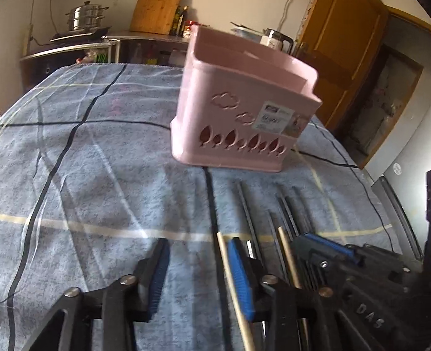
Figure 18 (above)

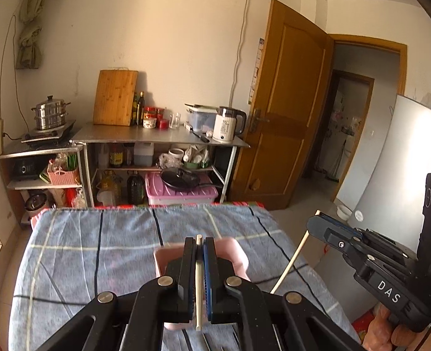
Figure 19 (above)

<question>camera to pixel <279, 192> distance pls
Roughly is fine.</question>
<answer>~1.94 meters.</answer>
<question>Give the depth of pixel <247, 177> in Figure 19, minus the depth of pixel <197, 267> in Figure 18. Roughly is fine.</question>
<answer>1.54 meters.</answer>
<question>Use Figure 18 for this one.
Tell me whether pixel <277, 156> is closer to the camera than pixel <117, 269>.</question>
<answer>No.</answer>
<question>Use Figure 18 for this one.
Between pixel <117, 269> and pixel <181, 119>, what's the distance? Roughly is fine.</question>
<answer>~0.17 meters.</answer>
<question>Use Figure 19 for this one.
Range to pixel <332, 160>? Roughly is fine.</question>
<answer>~3.38 meters.</answer>
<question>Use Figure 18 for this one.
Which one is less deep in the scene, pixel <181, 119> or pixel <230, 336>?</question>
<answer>Pixel <230, 336>.</answer>
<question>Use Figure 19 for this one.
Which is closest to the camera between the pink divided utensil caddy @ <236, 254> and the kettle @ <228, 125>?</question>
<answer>The pink divided utensil caddy.</answer>
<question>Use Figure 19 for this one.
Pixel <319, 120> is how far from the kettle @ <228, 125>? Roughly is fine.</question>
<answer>~1.05 meters.</answer>
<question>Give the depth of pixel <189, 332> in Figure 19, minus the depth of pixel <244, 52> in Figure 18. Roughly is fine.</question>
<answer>0.06 meters.</answer>
